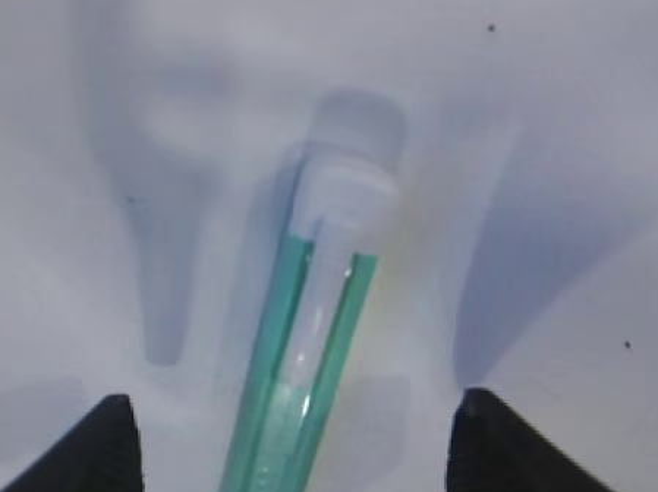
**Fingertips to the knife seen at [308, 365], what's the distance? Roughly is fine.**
0.01 metres

